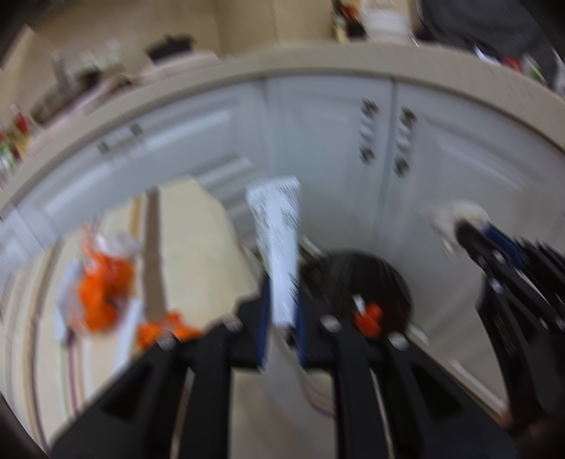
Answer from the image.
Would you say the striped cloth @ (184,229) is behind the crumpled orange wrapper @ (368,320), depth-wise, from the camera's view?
No

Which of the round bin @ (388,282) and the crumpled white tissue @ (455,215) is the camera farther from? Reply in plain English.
The round bin, by depth.

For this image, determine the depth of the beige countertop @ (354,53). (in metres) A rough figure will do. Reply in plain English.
I'd say 0.27 m.

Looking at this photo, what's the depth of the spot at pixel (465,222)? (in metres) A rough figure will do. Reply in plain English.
0.12 m.

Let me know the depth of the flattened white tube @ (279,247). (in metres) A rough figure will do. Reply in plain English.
It's roughly 0.11 m from the lens.

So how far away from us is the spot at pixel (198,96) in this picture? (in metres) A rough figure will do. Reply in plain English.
0.46 m from the camera.

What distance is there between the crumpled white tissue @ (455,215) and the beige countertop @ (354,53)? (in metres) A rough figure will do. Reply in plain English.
Estimated: 0.32 m.

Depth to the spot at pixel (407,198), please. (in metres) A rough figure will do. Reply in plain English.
Looks like 0.37 m.

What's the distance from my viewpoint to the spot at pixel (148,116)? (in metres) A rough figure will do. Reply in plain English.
Approximately 0.41 m.

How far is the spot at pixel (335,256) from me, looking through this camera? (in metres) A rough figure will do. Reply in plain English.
I'd say 0.51 m.

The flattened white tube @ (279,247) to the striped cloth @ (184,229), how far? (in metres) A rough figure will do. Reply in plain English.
It's about 0.21 m.

